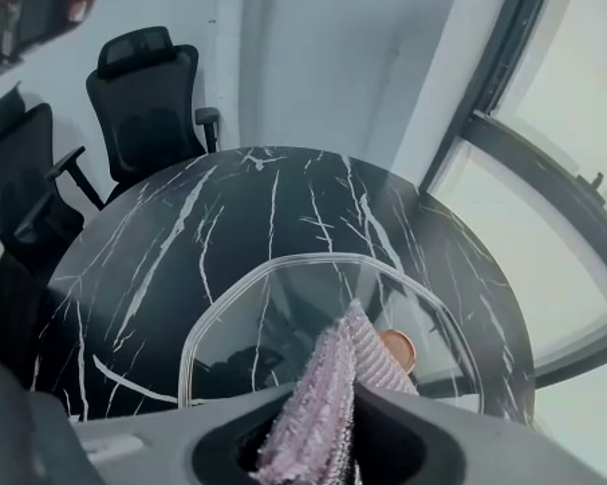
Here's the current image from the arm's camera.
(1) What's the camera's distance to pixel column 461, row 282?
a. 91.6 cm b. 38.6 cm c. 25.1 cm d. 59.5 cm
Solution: c. 25.1 cm
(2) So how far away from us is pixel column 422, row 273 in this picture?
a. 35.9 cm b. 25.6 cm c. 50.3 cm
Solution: b. 25.6 cm
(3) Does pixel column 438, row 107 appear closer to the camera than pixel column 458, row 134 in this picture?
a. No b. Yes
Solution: b. Yes
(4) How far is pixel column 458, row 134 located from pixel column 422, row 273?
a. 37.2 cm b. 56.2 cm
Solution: b. 56.2 cm
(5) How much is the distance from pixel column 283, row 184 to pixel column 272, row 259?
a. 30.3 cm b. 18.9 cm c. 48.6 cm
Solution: b. 18.9 cm
